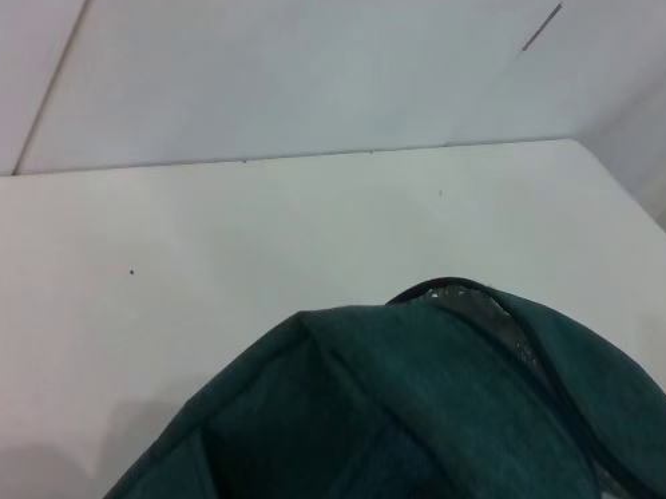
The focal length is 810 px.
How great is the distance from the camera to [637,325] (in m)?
0.671

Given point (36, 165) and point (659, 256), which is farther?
point (659, 256)

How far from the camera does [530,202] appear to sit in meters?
0.710

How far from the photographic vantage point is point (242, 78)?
0.448m

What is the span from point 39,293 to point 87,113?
0.092 meters

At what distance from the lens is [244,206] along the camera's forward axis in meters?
0.491

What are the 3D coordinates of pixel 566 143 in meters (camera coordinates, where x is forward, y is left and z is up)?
(0.844, -0.242, 0.110)

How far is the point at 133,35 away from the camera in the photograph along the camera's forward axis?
0.375m

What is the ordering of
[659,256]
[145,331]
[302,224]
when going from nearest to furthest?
1. [145,331]
2. [302,224]
3. [659,256]

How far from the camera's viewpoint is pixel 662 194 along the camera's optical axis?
1.393 meters

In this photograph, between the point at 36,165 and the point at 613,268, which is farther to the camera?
the point at 613,268

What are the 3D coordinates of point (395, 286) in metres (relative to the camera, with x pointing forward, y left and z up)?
(0.522, -0.040, -0.024)

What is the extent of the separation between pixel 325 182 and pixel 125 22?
216mm

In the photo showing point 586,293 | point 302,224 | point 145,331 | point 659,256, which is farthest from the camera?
point 659,256

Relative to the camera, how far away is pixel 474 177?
0.682 m

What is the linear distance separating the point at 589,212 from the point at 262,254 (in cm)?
41.0

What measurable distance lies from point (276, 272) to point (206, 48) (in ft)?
0.426

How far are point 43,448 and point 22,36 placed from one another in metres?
0.166

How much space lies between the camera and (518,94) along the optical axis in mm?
685

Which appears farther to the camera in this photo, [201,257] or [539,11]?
[539,11]

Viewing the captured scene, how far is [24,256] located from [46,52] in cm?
9.2

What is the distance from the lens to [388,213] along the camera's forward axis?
575mm

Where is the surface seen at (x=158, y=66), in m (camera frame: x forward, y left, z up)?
(0.402, 0.085, 0.089)
